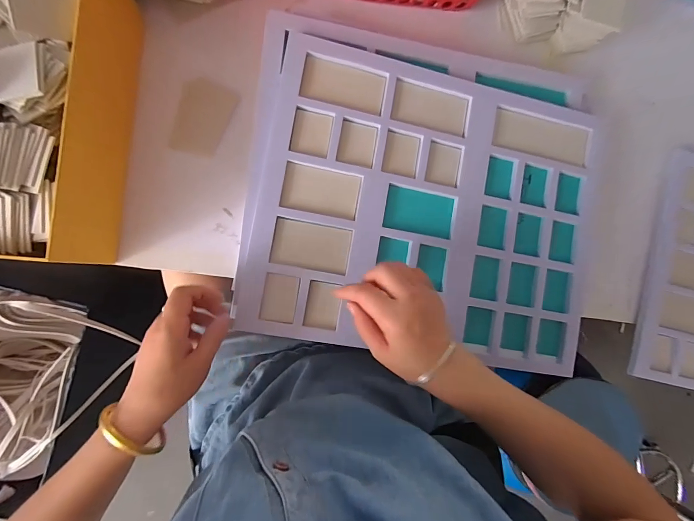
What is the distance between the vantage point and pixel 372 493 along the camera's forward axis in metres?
0.227

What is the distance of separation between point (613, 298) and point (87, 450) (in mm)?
685

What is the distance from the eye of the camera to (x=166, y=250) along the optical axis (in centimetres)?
43.0

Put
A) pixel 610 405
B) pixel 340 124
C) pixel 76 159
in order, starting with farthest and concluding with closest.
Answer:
pixel 610 405 > pixel 340 124 > pixel 76 159

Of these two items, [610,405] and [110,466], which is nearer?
[110,466]

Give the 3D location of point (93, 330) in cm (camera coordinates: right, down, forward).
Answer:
(-44.9, 12.5, 59.3)

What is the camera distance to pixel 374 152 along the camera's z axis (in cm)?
40.5

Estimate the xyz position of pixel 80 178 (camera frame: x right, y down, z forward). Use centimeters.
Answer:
(-25.4, -7.8, 31.9)

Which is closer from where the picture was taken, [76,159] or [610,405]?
[76,159]

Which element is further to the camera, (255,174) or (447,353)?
(255,174)

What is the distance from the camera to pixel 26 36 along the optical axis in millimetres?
300

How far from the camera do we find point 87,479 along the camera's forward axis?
11.01 inches

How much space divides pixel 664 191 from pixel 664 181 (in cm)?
1.6

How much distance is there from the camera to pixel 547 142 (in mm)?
447

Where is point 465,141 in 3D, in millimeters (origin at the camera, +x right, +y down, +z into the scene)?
(150, -151, 424)

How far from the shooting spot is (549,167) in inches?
17.25

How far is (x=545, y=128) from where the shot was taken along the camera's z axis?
0.441 m

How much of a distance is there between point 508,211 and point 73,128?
1.569 ft

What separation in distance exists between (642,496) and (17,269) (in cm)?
91.4

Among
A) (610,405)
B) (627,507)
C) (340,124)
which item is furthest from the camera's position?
(610,405)

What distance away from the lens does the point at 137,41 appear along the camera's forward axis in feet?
1.329

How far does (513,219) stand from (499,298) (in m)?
0.103

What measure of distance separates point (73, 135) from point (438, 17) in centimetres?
54.0
